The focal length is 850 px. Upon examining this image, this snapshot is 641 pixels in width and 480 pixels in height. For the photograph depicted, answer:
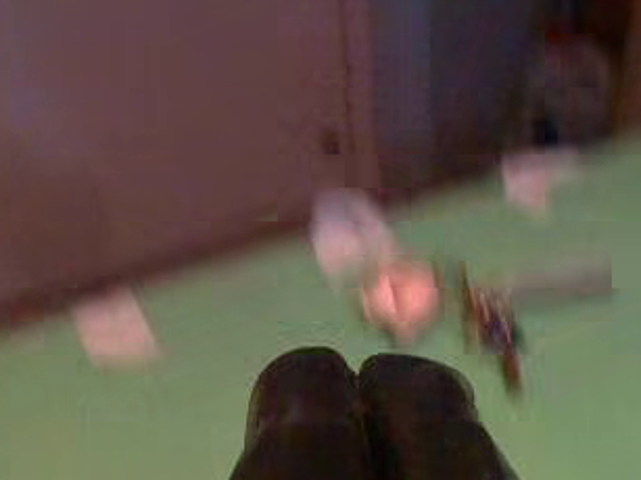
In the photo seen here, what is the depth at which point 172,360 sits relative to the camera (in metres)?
0.41

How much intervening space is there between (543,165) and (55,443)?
1.046ft

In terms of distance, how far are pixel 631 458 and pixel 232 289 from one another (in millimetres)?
213

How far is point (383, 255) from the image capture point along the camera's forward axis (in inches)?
18.00

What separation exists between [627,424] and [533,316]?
0.07 meters

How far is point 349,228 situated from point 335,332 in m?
0.08

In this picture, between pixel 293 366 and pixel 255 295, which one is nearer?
pixel 293 366

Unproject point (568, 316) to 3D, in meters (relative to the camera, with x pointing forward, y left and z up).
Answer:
(0.413, -0.119, -0.037)

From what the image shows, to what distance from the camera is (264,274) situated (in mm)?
456

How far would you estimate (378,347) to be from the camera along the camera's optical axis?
15.88 inches

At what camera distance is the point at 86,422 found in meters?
0.39

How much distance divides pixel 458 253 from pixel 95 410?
0.20m

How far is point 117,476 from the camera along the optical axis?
14.27 inches

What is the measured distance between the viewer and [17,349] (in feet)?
1.42

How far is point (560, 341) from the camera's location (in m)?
0.40

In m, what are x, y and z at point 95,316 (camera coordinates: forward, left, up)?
(0.445, 0.120, -0.041)

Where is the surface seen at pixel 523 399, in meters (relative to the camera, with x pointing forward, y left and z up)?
(0.375, -0.089, -0.071)

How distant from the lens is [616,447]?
0.35 metres

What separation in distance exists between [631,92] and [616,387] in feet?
2.37
